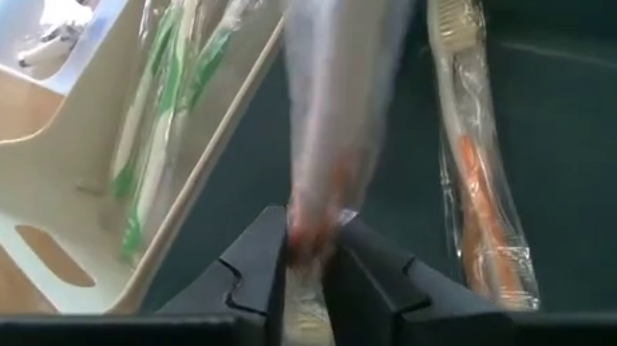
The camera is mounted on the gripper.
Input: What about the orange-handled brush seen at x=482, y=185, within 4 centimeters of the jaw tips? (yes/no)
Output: no
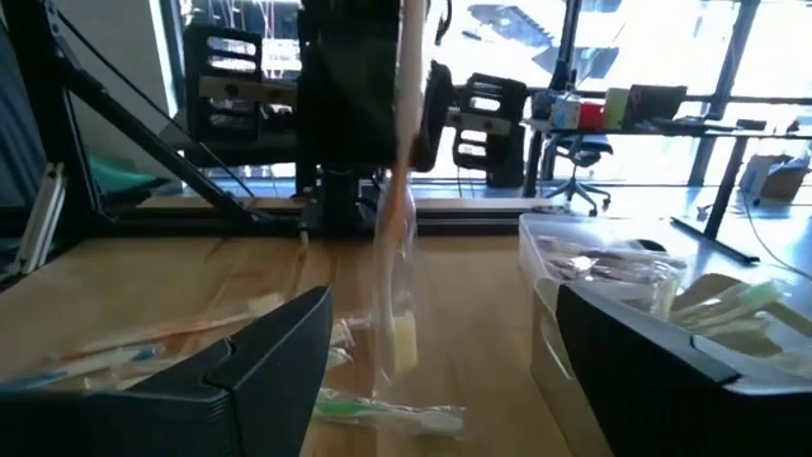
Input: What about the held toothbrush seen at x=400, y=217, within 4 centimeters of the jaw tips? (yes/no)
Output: no
